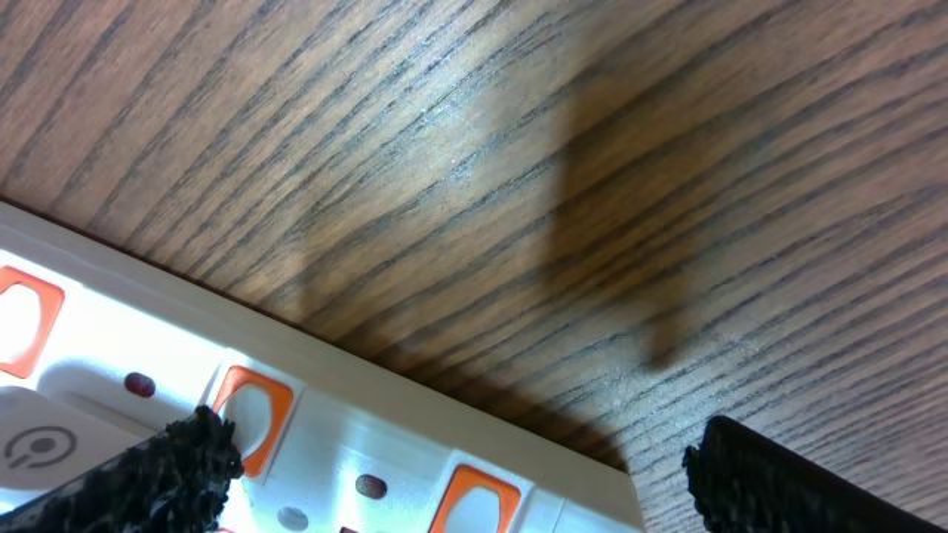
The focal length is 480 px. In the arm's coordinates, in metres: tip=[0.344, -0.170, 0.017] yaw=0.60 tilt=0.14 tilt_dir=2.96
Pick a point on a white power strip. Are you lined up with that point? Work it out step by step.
White power strip: at (376, 458)
Going straight down, the gripper lands at: (480, 371)
Offset right in the picture: about -0.019 m
Offset up in the picture: about -0.009 m
Picture right, in the arm's axes = (cos(yaw), sin(yaw)) = (cos(0.60), sin(0.60)) = (0.825, 0.565)
Picture up, in the arm's axes = (-sin(yaw), cos(yaw)) = (-0.565, 0.825)
Move = offset right * picture right + offset up * picture up = -0.019 * (0.825, 0.565) + (-0.009) * (-0.565, 0.825) = (-0.011, -0.018) m
New position = tip + move = (0.344, -0.170) + (-0.011, -0.018) = (0.333, -0.188) m
Distance to move = sqrt((-0.011)^2 + (-0.018)^2) = 0.021 m
Lined up (within 0.02 m)? 0.021 >= 0.02, so no
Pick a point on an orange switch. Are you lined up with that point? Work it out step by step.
Orange switch: at (51, 295)
Going straight down, the gripper lands at: (480, 371)
Offset right in the picture: about -0.090 m
Offset up in the picture: about 0.024 m
Picture right, in the arm's axes = (cos(yaw), sin(yaw)) = (cos(0.60), sin(0.60)) = (0.825, 0.565)
Picture up, in the arm's axes = (-sin(yaw), cos(yaw)) = (-0.565, 0.825)
Move = offset right * picture right + offset up * picture up = -0.090 * (0.825, 0.565) + 0.024 * (-0.565, 0.825) = (-0.088, -0.031) m
New position = tip + move = (0.344, -0.170) + (-0.088, -0.031) = (0.256, -0.201) m
Distance to move = sqrt((-0.088)^2 + (-0.031)^2) = 0.093 m
Lined up (within 0.02 m)? 0.093 >= 0.02, so no
